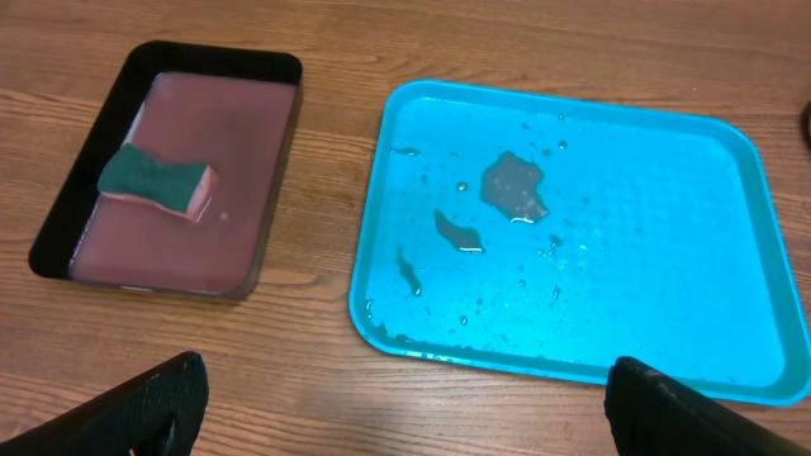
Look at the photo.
The camera is separated from the sponge by 377 millimeters.
The distance separating the light blue plate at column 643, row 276 from the fingertips is 377 millimeters.
Compared with the fingertips, the sponge sits off to the side by 220 millimeters to the left.
